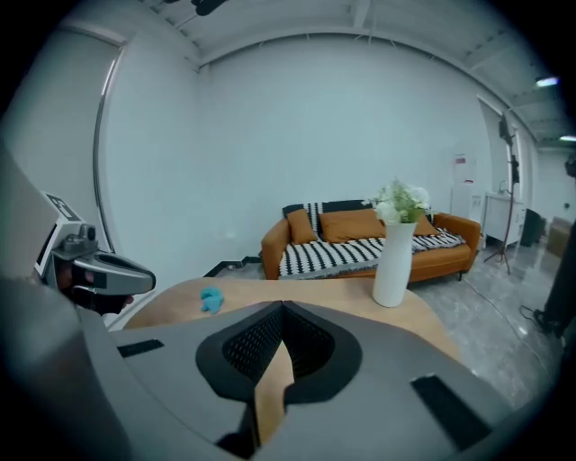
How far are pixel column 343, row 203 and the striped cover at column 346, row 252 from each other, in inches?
22.7 inches
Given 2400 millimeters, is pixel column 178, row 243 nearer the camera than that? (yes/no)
Yes
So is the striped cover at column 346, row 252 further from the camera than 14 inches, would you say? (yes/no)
Yes
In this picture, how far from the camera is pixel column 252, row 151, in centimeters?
120.9 centimeters
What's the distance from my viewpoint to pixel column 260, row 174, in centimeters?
127.3 centimeters
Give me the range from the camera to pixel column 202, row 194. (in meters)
1.268 meters
